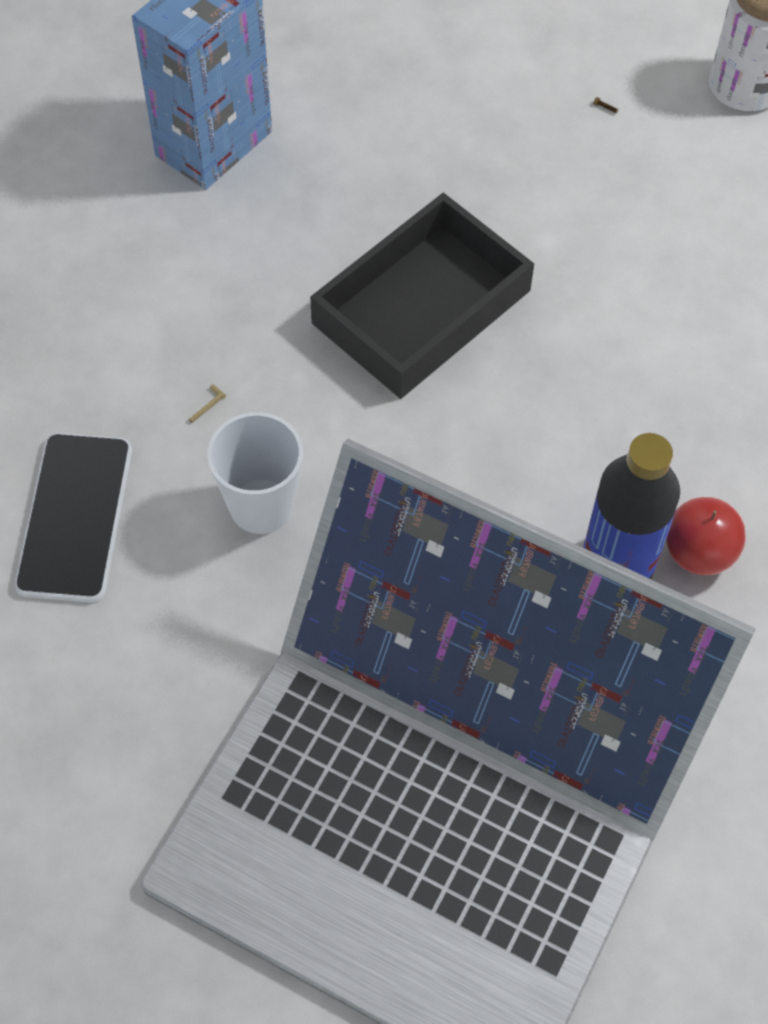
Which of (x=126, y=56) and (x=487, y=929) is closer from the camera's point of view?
(x=487, y=929)

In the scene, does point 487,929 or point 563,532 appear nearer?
point 487,929

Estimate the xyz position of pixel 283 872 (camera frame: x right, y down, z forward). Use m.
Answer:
(-0.070, 0.250, 1.126)

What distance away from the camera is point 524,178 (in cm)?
144.0

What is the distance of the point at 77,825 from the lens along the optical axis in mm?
1153

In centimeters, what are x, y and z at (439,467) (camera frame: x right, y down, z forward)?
(4.4, -3.6, 129.7)

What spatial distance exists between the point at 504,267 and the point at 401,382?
153 mm

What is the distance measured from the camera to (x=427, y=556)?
1121 millimetres

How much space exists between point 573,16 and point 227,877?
87.9cm

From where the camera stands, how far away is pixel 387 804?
3.769ft

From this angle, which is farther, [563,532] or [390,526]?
[563,532]

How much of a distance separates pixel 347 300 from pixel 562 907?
539mm

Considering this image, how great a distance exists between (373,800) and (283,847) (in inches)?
2.81

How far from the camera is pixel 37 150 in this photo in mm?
1450

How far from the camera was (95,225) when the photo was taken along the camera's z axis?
141.0 cm

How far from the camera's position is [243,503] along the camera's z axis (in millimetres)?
1209

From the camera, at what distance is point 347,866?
112.8 centimetres
